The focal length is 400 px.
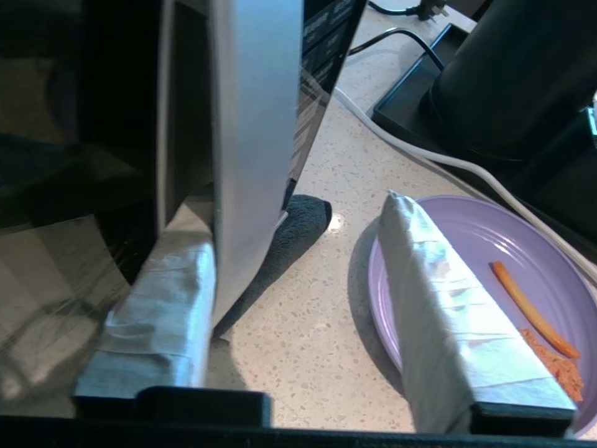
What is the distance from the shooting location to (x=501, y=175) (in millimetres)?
418

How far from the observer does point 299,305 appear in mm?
310

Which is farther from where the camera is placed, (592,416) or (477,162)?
(477,162)

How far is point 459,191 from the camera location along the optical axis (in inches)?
16.55

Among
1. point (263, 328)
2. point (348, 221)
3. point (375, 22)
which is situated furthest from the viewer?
point (375, 22)

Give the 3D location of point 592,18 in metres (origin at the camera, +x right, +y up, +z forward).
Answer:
(0.215, 0.150, 0.312)

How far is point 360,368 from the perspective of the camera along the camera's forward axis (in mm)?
296

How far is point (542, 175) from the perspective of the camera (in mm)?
396

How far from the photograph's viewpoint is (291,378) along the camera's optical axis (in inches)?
11.00

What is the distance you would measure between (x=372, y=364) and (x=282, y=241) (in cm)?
11.2

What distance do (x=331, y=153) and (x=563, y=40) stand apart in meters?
0.203

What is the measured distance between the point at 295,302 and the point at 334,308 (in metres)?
0.031

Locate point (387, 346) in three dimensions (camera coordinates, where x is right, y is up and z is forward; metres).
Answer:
(0.064, -0.089, 0.296)

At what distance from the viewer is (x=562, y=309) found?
361 mm

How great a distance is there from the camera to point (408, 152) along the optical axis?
0.426 metres

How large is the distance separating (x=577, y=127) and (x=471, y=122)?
0.085 m

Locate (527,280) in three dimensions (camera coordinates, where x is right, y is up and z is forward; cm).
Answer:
(20.5, -5.1, 37.7)

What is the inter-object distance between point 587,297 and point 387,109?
0.251 m

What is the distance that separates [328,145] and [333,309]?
0.578 feet

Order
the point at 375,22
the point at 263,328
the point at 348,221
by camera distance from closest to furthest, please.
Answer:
the point at 263,328, the point at 348,221, the point at 375,22

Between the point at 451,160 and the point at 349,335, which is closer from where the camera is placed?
the point at 349,335

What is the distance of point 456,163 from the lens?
1.316ft
